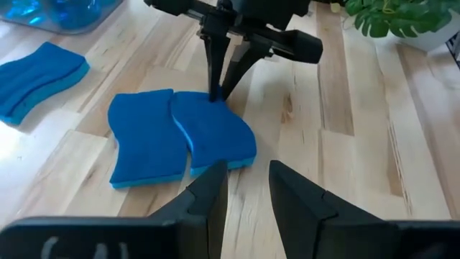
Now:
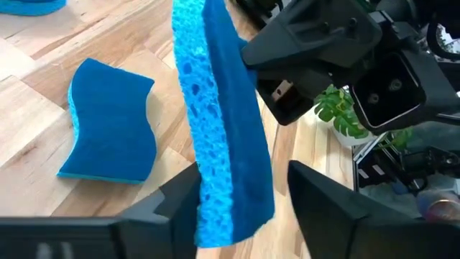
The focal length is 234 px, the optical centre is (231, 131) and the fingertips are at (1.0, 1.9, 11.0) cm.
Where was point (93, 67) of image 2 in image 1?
[121, 100]
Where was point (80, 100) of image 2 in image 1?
[116, 127]
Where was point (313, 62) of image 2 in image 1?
out of view
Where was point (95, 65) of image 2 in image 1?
[122, 97]
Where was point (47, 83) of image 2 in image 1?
[91, 124]
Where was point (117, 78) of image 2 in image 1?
[141, 100]
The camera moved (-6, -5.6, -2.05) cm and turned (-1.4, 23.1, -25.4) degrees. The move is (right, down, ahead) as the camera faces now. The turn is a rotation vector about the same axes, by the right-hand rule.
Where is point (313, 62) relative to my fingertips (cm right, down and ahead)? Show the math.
Same point in image 1: out of view, so can't triangulate
Depth by eye ≈ 16.0 cm
Right of the camera = (x - centre x) × depth / focal length = (313 - 231) × 16.0 / 234 = 5.6 cm
Down from the camera = (y - centre y) × depth / focal length = (62 - 131) × 16.0 / 234 = -4.7 cm
Offset = (right, down, depth) - fingertips = (5.6, -4.7, 16.0) - (1.0, 1.9, 11.0) = (4.6, -6.6, 5.0) cm
Would closing now pinch that exact spot? no
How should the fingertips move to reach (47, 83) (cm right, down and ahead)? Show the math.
Same point in image 1: (91, 124)
Lens distortion: small
Without the rotation = (91, 124) rotated by (1.4, -23.1, 25.4) degrees = (-58, 1)
Shift in x = -58 - 47 = -105 px
Pixels from centre = -58 - 231 = -289 px
Depth = (focal length × move right - pixels from centre × move ahead) / shift = (234 × (-6) - (-289) × (-2.05)) / (-105) = (-1404 - 592.45) / (-105) = -1996.45 / (-105) = 19.0 cm
Right of the camera ≈ -15.2 cm
Down from the camera ≈ -4.0 cm
Offset = (right, down, depth) - fingertips = (-15.2, -4.0, 19.0) - (1.0, 1.9, 11.0) = (-16.2, -5.9, 8.0) cm
Would closing now pinch that exact spot? no
